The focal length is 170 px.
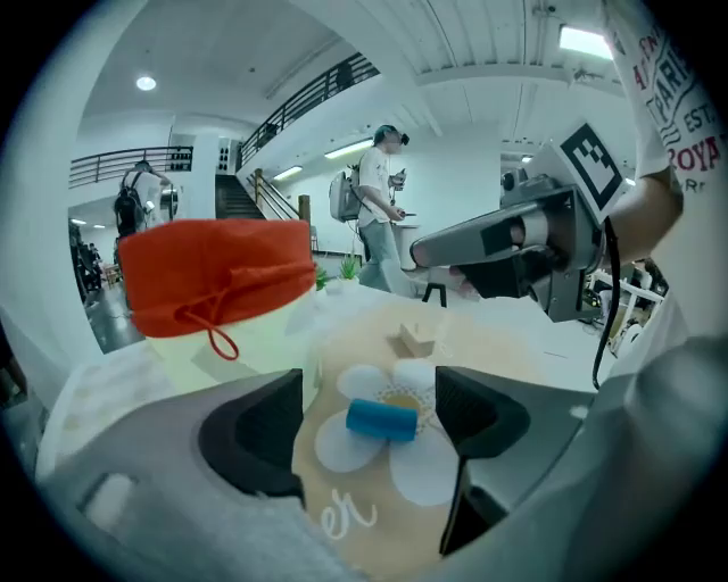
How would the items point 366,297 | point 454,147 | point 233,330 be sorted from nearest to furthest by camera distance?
point 233,330
point 366,297
point 454,147

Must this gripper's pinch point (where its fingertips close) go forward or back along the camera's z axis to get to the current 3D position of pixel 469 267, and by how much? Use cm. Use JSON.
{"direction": "forward", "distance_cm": 3.4}

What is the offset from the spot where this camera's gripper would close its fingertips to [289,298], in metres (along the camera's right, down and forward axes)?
(-0.065, -0.044, 0.011)

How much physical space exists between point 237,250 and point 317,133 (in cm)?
383.9

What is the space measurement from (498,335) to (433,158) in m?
3.218

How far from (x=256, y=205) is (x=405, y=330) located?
484.8 centimetres

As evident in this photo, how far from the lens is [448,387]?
0.069m

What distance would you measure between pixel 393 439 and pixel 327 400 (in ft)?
0.270

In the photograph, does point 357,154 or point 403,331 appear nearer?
point 403,331

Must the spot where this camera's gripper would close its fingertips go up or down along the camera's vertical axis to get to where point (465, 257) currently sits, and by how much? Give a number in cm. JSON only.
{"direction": "up", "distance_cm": 7.5}

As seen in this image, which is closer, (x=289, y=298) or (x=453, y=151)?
(x=289, y=298)

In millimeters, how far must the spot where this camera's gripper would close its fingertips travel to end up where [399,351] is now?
158

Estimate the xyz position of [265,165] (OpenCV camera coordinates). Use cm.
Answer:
(-250.9, -300.6, 337.3)

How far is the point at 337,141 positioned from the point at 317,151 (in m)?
0.622

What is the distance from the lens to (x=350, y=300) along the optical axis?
44.1 cm

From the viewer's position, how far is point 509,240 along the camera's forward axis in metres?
0.098

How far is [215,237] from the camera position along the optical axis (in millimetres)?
69

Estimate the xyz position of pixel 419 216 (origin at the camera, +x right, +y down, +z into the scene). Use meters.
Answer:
(0.932, -1.233, 2.843)

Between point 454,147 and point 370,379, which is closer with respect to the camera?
point 370,379

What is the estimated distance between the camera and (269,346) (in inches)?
4.32

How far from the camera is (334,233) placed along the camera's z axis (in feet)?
13.073

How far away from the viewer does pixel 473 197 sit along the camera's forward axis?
226.8 cm

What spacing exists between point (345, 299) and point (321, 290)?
0.083 metres

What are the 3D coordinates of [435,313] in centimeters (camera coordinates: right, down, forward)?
(15.9, 6.3, 37.8)

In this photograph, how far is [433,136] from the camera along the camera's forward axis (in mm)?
2251

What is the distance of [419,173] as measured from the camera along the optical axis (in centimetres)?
260.8

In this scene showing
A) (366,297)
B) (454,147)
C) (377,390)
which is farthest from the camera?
(454,147)
